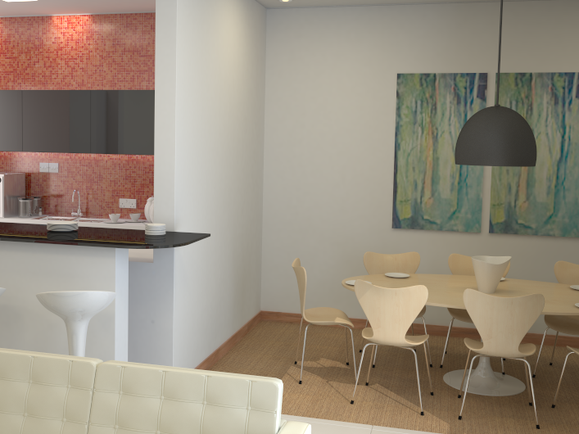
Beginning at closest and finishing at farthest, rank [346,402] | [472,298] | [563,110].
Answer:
1. [472,298]
2. [346,402]
3. [563,110]

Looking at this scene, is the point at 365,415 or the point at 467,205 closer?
the point at 365,415

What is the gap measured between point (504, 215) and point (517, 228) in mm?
168

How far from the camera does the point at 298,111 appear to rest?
7282mm

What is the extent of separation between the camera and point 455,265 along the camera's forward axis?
648 centimetres

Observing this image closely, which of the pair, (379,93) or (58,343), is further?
(379,93)

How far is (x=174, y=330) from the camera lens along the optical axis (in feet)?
16.9

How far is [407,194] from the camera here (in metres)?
7.11

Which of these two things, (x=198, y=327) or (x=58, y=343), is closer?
(x=58, y=343)

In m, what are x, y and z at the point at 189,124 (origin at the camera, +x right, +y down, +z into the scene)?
(-0.73, -0.67, 5.23)

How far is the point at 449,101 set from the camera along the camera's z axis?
6944 mm

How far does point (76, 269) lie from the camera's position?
14.9ft

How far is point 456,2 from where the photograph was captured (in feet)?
22.5

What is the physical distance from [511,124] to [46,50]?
507 cm

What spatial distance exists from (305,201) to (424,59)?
180 centimetres

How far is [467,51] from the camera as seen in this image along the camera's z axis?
6.88 m

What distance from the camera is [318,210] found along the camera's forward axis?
734 cm

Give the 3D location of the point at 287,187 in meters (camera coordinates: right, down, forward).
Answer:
(-0.02, -0.31, 7.38)

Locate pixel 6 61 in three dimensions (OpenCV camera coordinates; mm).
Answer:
(-3182, -1743, 7928)

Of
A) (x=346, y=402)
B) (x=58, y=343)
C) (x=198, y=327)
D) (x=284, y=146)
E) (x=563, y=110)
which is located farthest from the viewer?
(x=284, y=146)

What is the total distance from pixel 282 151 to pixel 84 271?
324cm

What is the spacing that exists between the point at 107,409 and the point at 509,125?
12.1ft

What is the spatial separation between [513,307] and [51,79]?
5.47m
